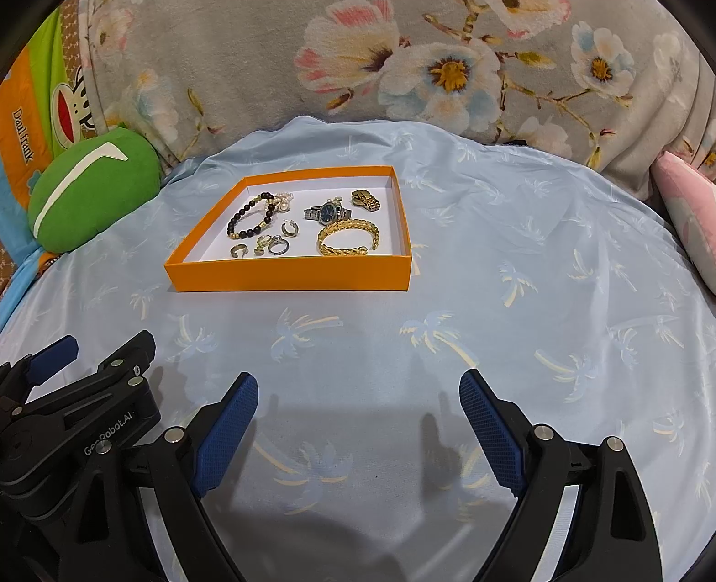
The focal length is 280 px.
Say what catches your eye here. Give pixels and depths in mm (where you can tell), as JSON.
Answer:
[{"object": "pale blue palm-print bedsheet", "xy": [472, 313], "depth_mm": 191}, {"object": "blue dial", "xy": [329, 212], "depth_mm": 285}, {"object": "braided gold bangle", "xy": [348, 237]}, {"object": "black-and-gold beaded bracelet", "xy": [250, 215]}, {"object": "white floor", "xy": [290, 276], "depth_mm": 208}]

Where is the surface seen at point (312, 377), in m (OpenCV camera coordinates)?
(-0.027, 0.050, 0.159)

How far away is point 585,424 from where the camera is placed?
0.377 ft

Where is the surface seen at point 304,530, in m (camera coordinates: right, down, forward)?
(-0.024, 0.108, 0.092)

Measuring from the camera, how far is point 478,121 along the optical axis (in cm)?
42.3

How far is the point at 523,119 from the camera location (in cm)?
39.4

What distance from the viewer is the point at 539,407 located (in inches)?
5.11

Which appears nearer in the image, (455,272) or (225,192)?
(455,272)

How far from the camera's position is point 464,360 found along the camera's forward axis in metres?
0.162

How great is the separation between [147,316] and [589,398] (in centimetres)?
34.9

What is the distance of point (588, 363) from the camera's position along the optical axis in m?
0.145

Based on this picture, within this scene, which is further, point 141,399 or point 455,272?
point 455,272

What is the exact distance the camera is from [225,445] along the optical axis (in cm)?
7.6

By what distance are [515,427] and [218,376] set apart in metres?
0.163

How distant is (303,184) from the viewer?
1.181ft

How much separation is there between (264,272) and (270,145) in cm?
33.1

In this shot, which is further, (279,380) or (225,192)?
(225,192)
